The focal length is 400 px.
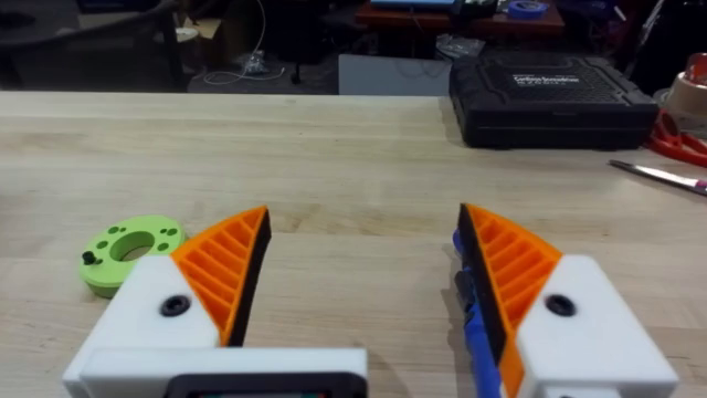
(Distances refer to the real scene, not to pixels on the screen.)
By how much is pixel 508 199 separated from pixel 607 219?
98 mm

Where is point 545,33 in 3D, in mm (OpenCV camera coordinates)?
(599, -511, 1293)

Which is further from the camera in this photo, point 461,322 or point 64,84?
point 64,84

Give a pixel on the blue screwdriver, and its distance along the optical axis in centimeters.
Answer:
[475,331], 28.0 centimeters

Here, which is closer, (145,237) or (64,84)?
(145,237)

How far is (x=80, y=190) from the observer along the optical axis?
0.466m

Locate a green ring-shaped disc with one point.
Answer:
[123,250]

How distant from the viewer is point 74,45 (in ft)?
3.330

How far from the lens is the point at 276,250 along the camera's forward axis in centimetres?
39.0

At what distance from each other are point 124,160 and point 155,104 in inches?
6.26

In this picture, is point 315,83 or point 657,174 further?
point 315,83

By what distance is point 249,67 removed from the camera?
302.8cm

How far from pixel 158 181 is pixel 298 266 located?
22.4cm

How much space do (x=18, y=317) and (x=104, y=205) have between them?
143 millimetres

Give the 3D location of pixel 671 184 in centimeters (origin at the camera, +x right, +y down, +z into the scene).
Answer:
(35.5, -1.0, 45.7)

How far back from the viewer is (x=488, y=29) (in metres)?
1.319

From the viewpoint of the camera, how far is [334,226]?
1.362 ft

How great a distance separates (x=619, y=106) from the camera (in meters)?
0.485

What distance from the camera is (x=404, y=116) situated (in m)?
0.592
